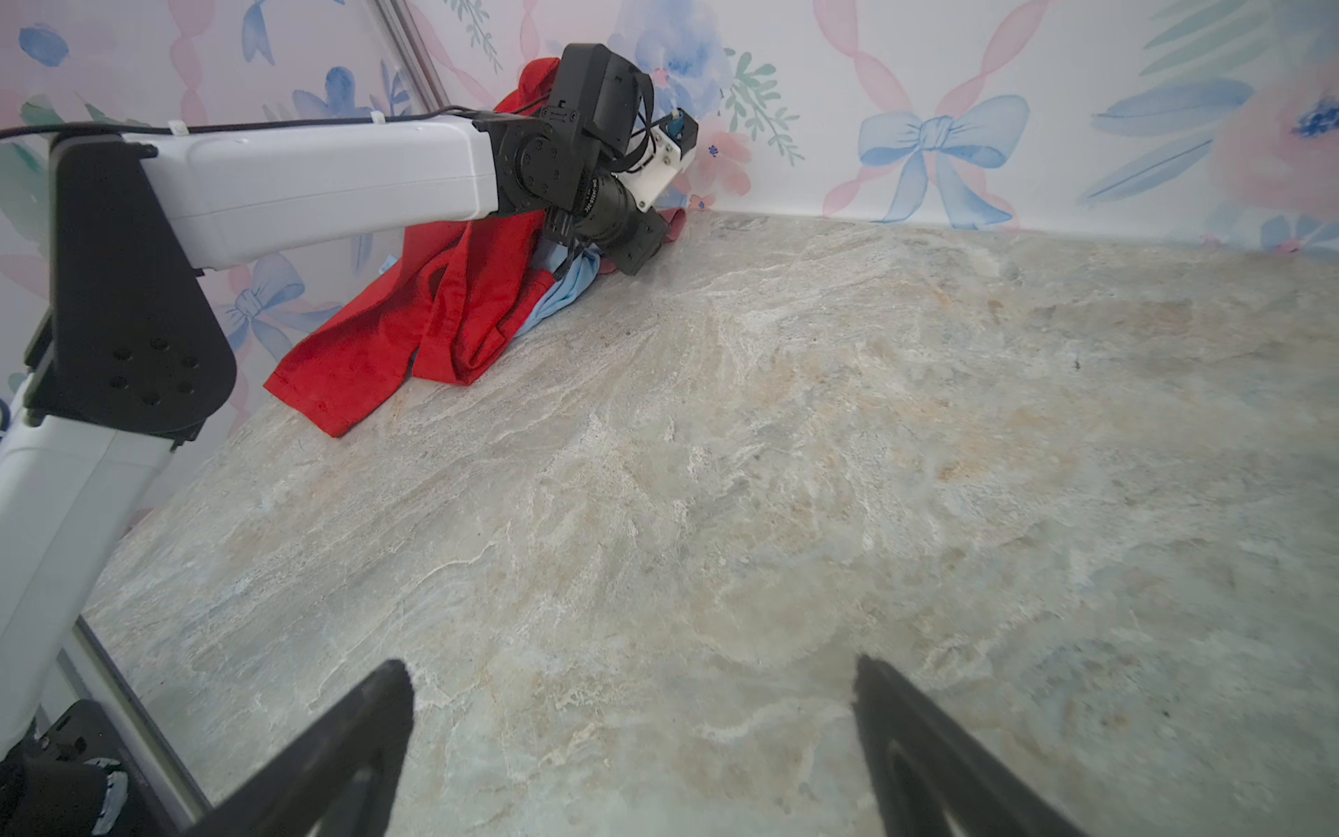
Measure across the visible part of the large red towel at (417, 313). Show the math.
True size ≈ 16.7 cm
Endpoints: (379, 276), (481, 374)
Size in the image = √((481 − 379)² + (374 − 276)²) = 141 px
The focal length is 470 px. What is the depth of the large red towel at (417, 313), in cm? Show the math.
Distance from the camera = focal length × true size ÷ size in the image = 470 × 16.7 ÷ 141 = 55.7 cm
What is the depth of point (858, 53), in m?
0.455
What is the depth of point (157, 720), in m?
0.369
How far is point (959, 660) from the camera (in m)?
0.276
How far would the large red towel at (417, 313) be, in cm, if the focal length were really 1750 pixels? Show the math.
Distance from the camera = focal length × true size ÷ size in the image = 1750 × 16.7 ÷ 141 = 207.3 cm
